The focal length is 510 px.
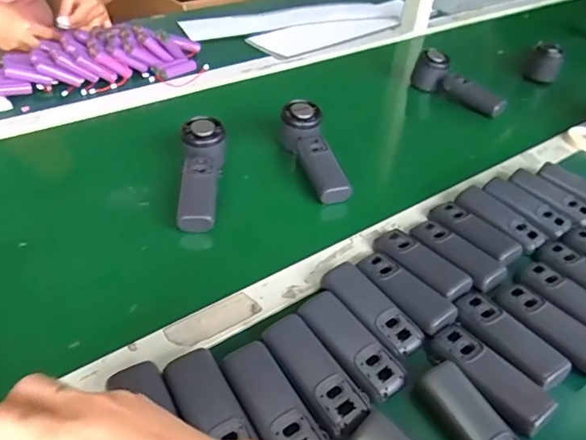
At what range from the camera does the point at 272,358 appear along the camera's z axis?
429mm

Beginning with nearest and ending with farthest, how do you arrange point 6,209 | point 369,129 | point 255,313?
point 255,313
point 6,209
point 369,129

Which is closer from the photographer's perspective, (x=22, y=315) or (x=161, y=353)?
(x=161, y=353)

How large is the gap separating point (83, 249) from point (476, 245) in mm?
675

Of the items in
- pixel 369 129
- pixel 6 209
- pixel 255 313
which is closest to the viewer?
pixel 255 313

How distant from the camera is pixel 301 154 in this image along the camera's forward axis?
0.654 m

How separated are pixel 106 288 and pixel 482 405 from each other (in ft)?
2.310

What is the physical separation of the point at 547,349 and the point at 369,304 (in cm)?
15.7

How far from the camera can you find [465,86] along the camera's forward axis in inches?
32.06

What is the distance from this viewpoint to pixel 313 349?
17.41 inches

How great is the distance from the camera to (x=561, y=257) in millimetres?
553

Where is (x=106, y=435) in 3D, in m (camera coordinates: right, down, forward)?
(-0.097, 0.112, 0.267)

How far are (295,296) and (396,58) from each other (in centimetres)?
76.7

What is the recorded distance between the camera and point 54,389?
0.295 m

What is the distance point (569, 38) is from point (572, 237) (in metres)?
0.785

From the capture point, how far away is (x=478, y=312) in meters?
0.485

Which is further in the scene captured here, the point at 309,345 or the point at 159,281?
the point at 159,281

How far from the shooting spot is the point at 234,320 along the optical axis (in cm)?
47.2

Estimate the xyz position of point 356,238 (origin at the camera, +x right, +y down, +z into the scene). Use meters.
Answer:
(0.070, 0.020, 0.567)

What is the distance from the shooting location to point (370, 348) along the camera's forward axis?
447 mm

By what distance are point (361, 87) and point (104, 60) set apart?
0.600 m

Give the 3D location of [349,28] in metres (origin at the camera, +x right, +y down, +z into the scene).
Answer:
(0.126, -0.432, 1.126)

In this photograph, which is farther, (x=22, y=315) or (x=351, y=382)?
(x=22, y=315)
